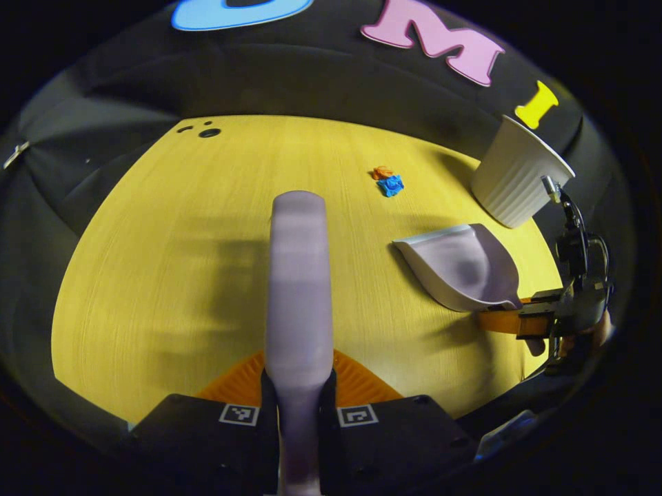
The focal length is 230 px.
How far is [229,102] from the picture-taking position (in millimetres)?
405

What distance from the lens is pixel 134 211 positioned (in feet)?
0.83

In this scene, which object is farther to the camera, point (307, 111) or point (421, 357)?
point (307, 111)

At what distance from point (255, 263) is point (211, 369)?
14.7 centimetres

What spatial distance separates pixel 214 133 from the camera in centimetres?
40.3

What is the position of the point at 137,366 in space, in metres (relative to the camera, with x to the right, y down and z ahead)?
(-0.210, 0.154, 0.139)

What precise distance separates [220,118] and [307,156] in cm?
32.9

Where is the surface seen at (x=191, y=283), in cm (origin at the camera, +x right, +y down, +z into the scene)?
(-16.2, 4.8, 21.8)

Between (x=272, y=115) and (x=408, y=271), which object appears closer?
(x=408, y=271)

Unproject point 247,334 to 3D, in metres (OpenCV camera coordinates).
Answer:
(-0.083, 0.102, 0.199)

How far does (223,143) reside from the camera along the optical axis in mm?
386

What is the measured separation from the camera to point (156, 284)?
0.673ft

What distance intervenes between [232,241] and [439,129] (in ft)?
2.03

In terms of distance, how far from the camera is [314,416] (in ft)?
0.27

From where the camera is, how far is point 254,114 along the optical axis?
18.13 inches

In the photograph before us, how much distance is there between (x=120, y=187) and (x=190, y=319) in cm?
36.3

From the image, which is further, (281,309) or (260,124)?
(260,124)

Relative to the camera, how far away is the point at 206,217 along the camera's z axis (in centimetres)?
27.0

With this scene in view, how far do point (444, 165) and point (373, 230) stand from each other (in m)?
0.37

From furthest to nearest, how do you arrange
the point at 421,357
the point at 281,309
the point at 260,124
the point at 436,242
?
the point at 260,124 > the point at 436,242 > the point at 421,357 > the point at 281,309

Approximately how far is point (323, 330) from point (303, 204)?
0.09 meters

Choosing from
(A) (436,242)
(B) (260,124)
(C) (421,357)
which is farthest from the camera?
(B) (260,124)

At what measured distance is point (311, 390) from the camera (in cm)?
9.1
